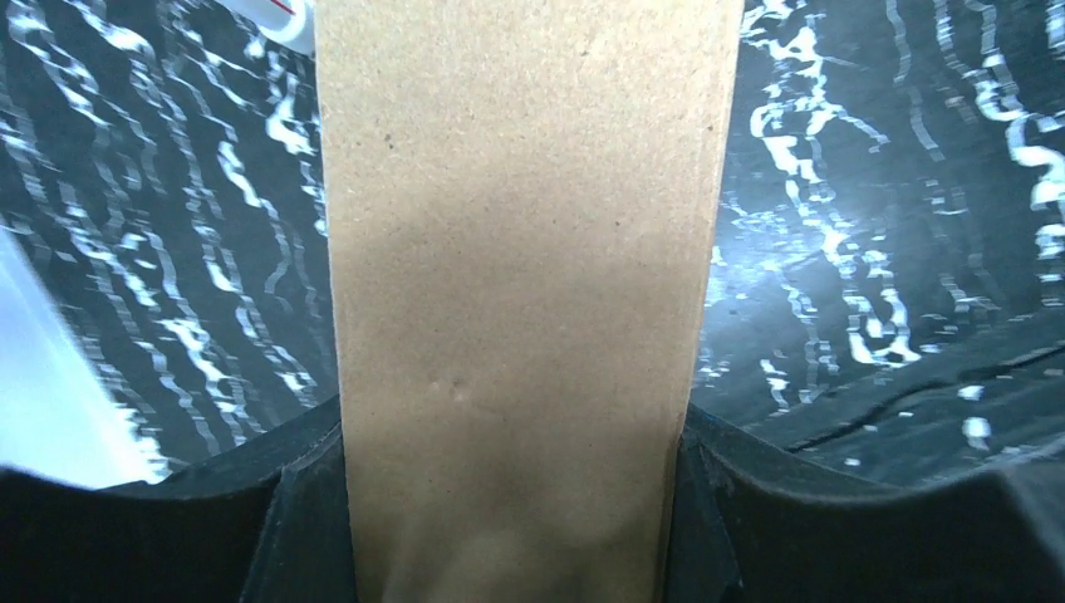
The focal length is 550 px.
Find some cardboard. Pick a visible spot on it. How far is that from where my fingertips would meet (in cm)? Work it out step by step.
Where the fingertips would meet: pixel (514, 371), depth ≈ 14.9 cm
Cardboard: pixel (526, 116), depth ≈ 7.3 cm
Forward = object depth − fingertip depth = 7.3 − 14.9 = -7.6 cm
Right of the fingertips ≈ 0.3 cm
Down from the fingertips ≈ -4.3 cm
Straight-line distance = √(forward² + right² + down²) = √((-7.6)² + 0.3² + (-4.3)²) = 8.7 cm
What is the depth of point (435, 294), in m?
0.080
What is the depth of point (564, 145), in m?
0.074
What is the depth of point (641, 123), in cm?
7.3
